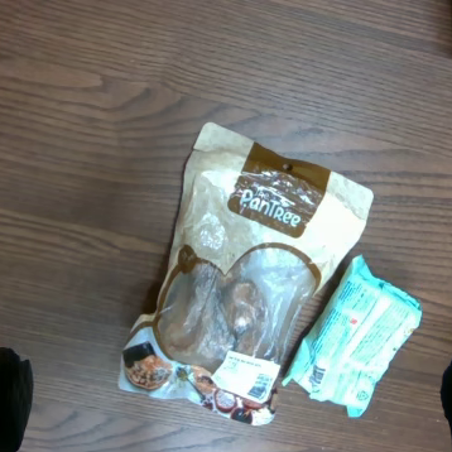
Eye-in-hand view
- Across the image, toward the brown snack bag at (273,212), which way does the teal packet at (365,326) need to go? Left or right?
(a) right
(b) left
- b
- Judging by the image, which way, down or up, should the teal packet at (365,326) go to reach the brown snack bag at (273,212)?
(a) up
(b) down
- a
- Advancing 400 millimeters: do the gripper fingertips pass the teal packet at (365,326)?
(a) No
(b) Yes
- b
